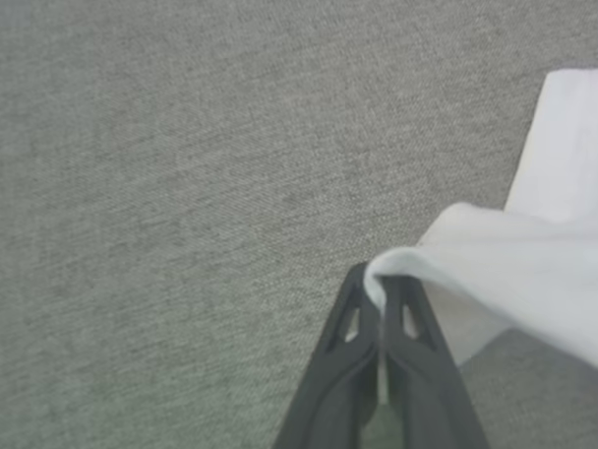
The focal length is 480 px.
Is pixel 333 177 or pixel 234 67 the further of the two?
pixel 234 67

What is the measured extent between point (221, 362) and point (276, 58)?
0.320 ft

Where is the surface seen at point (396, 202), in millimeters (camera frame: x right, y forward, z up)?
(27, 132, 6)

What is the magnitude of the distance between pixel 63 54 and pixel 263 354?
5.29 inches

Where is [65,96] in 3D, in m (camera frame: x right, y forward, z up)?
(-0.076, 0.180, 0.042)

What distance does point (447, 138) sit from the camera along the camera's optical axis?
0.137m

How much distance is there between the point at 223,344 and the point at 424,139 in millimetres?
79

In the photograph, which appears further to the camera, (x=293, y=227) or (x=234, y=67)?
(x=234, y=67)

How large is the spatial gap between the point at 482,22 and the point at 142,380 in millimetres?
146

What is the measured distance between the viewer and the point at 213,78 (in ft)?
0.549

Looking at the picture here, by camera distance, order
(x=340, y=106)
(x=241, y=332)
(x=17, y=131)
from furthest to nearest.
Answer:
(x=17, y=131) → (x=340, y=106) → (x=241, y=332)

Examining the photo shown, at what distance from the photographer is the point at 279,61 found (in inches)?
6.46

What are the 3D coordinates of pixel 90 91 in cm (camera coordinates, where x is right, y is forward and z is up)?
(-6.7, 17.8, 4.4)

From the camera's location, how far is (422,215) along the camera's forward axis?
0.129 m

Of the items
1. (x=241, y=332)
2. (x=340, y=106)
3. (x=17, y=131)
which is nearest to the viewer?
(x=241, y=332)

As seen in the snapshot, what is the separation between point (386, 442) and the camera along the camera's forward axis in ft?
0.364

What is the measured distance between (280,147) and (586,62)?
0.097m

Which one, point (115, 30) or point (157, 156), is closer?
point (157, 156)

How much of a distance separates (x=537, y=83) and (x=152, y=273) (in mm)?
124

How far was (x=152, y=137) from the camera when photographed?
0.162 metres

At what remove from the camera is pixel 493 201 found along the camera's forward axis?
4.92 inches

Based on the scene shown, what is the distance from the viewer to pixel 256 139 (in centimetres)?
15.2

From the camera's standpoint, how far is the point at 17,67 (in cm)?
19.4
